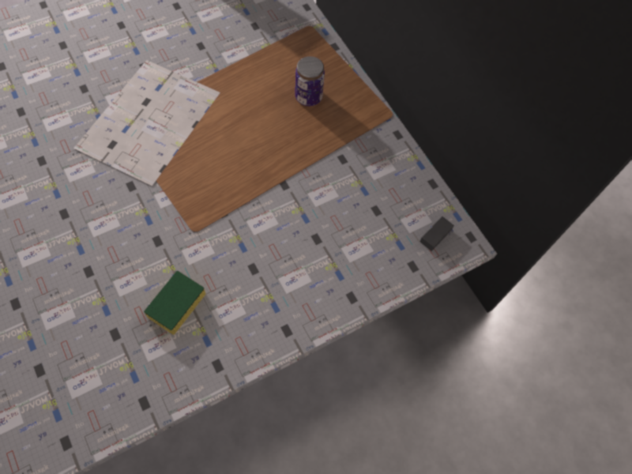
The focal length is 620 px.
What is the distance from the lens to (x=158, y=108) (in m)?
1.47

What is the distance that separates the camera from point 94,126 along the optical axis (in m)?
1.44

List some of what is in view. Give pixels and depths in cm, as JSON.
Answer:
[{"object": "sponge", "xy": [174, 302], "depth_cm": 122.7}, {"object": "block", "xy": [436, 233], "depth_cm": 133.5}, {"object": "jar", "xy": [309, 80], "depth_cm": 141.2}]

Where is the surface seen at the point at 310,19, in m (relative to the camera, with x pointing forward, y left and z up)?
(1.621, 0.016, 0.571)

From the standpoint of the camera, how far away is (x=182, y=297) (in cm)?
123.3

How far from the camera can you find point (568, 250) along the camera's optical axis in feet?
6.92

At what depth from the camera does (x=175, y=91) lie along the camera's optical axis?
1494 millimetres

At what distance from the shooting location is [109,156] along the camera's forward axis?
4.609ft

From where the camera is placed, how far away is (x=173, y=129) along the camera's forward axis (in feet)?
4.74

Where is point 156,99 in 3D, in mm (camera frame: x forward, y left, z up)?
(1481, 383, 330)

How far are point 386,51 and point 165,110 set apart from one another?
0.74 metres

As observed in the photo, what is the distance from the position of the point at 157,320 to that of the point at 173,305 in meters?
0.04

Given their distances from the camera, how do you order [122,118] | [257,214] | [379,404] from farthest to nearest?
[379,404] > [122,118] > [257,214]

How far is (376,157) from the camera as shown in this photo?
56.78 inches

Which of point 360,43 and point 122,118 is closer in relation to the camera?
point 122,118

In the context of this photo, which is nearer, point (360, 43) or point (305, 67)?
point (305, 67)

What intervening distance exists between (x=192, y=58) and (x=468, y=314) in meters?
1.15

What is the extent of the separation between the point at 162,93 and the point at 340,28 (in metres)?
0.83
